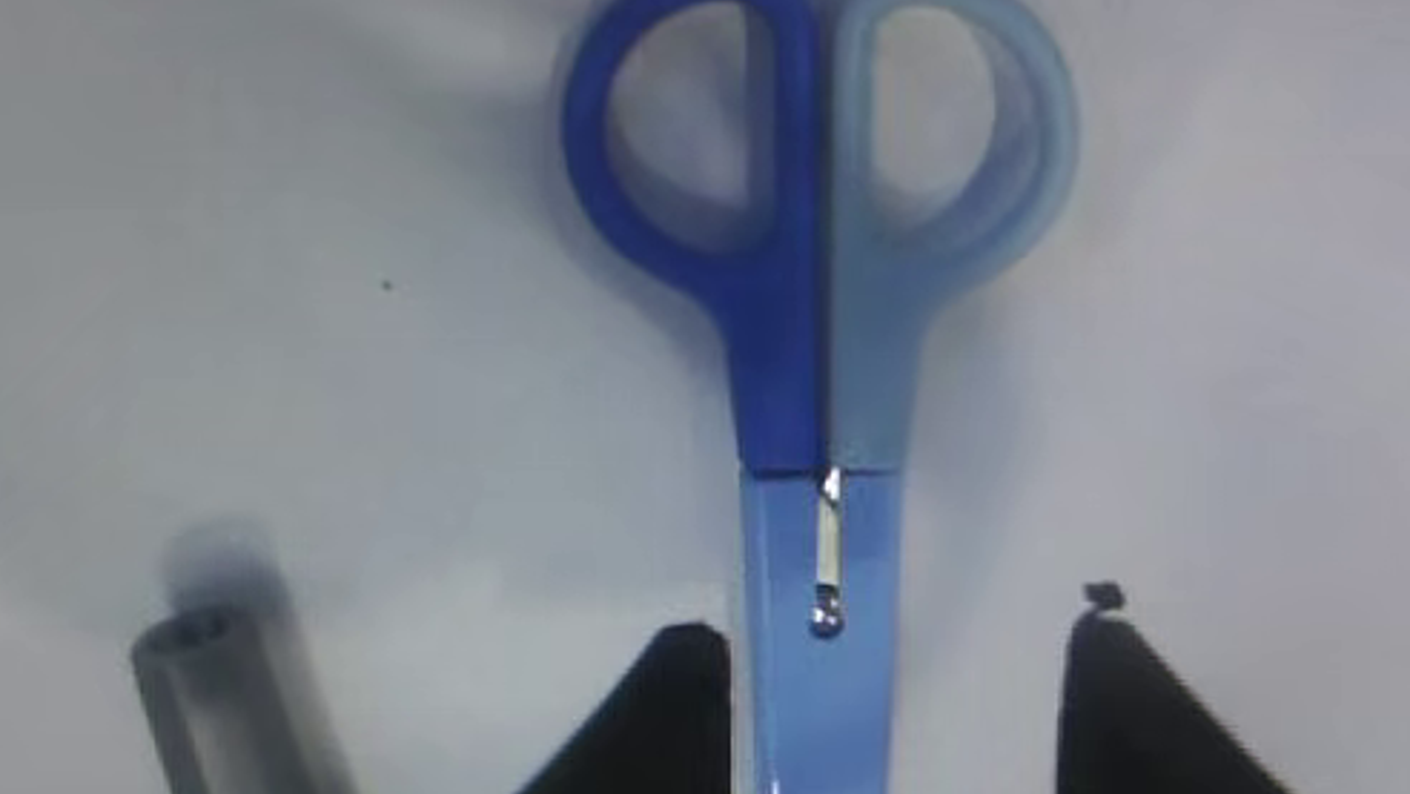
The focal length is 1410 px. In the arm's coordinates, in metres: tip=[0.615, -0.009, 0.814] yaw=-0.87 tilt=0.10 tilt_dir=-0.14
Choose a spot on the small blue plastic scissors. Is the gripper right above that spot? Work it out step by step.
Small blue plastic scissors: at (815, 425)
Spot straight below the gripper: (868, 517)
Offset right in the image ≈ -0.006 m
Offset up in the image ≈ 0.013 m
Image right, in the arm's axes = (cos(yaw), sin(yaw)) = (cos(-0.87), sin(-0.87)) = (0.645, -0.764)
Image up, in the arm's axes = (-sin(yaw), cos(yaw)) = (0.764, 0.645)
Move = offset right · image right + offset up · image up = -0.006 · (0.645, -0.764) + 0.013 · (0.764, 0.645) = (0.006, 0.013) m
New position = tip + move = (0.615, -0.009) + (0.006, 0.013) = (0.621, 0.004) m
Distance to move = √(0.006² + 0.013²) = 0.014 m
Lined up (within 0.02 m)? 0.014 < 0.02, so yes
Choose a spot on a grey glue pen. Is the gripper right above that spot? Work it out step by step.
Grey glue pen: at (236, 783)
Spot straight below the gripper: (868, 517)
Offset right in the image ≈ -0.070 m
Offset up in the image ≈ -0.026 m
Image right, in the arm's axes = (cos(yaw), sin(yaw)) = (cos(-0.87), sin(-0.87)) = (0.645, -0.764)
Image up, in the arm's axes = (-sin(yaw), cos(yaw)) = (0.764, 0.645)
Move = offset right · image right + offset up · image up = -0.070 · (0.645, -0.764) + (-0.026) · (0.764, 0.645) = (-0.065, 0.037) m
New position = tip + move = (0.615, -0.009) + (-0.065, 0.037) = (0.550, 0.028) m
Distance to move = √((-0.065)² + 0.037²) = 0.075 m
Lined up (within 0.02 m)? 0.075 ≥ 0.02, so no
